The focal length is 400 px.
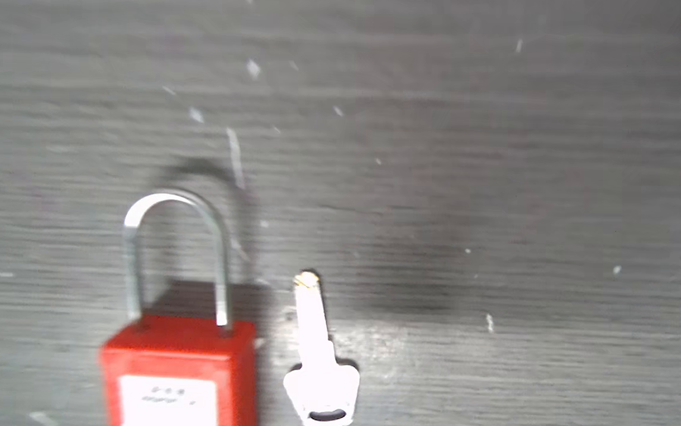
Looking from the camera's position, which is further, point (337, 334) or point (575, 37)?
point (337, 334)

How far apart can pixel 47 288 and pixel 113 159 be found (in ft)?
0.157

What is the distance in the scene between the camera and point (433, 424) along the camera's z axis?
0.135 m

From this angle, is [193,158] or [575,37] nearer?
[575,37]

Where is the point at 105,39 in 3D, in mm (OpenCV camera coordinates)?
(-65, -46, 124)

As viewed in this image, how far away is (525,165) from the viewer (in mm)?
114

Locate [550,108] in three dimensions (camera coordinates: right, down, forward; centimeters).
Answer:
(6.1, -2.9, 11.0)

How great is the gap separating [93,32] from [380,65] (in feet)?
0.267

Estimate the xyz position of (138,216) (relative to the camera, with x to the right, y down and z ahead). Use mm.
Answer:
(-59, 1, 129)

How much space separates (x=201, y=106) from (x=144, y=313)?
6.7 centimetres

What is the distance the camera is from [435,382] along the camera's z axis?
0.432ft

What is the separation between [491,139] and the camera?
114 millimetres

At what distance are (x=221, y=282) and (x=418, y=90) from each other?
0.257 feet

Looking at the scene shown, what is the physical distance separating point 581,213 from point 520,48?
0.050m

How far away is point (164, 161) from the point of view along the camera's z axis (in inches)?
5.06

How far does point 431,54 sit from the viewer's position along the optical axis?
0.367 feet

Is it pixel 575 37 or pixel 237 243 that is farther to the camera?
pixel 237 243

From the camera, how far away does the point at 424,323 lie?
0.128m

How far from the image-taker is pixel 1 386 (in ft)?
0.501

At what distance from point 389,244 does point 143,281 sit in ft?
0.262

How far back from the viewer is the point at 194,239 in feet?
0.434
